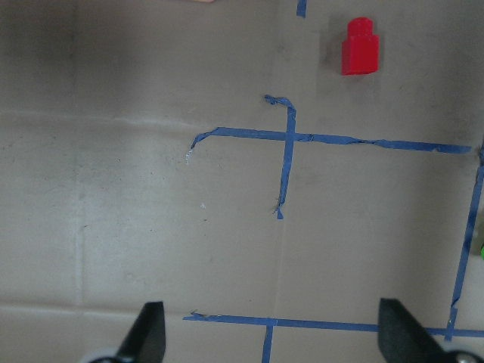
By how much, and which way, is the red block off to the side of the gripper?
About 11.4 cm to the right, I think.
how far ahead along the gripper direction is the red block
About 23.7 cm along the axis.
